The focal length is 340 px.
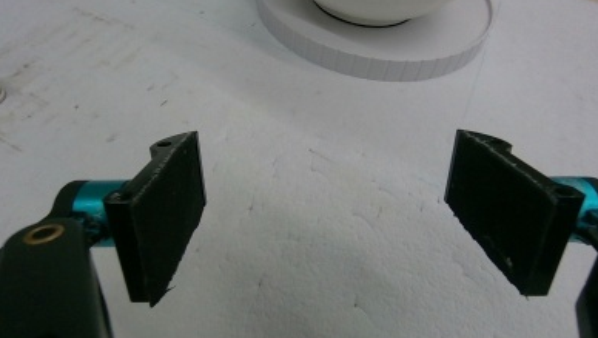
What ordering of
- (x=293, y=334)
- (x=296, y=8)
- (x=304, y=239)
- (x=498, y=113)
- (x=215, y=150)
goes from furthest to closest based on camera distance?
(x=296, y=8) → (x=498, y=113) → (x=215, y=150) → (x=304, y=239) → (x=293, y=334)

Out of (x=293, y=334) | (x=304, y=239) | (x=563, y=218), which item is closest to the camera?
(x=563, y=218)

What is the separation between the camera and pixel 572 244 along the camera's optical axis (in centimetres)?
14.5

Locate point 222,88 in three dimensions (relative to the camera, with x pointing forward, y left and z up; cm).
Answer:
(18.7, 4.3, 4.5)

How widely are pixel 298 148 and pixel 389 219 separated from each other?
0.055 meters

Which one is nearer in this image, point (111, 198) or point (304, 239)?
point (111, 198)

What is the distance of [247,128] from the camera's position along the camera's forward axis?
0.172 meters

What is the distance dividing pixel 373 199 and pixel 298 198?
0.113 feet

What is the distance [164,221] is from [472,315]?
0.117 metres

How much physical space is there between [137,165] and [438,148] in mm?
148

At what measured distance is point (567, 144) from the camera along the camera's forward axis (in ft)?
0.594

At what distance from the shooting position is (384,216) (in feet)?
0.486

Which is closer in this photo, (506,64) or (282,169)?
(282,169)

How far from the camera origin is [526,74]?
0.701ft

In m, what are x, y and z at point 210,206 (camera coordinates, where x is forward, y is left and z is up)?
(0.146, 0.039, -0.016)

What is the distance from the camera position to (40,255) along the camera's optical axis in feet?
0.196

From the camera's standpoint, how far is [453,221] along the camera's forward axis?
14.9 cm

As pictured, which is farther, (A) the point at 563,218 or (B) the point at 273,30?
(B) the point at 273,30

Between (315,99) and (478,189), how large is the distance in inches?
4.37

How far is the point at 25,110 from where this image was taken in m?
0.169

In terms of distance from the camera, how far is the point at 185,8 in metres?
0.230

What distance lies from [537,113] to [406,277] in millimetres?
136

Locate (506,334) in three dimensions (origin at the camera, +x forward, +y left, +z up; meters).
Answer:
(0.123, -0.077, -0.061)
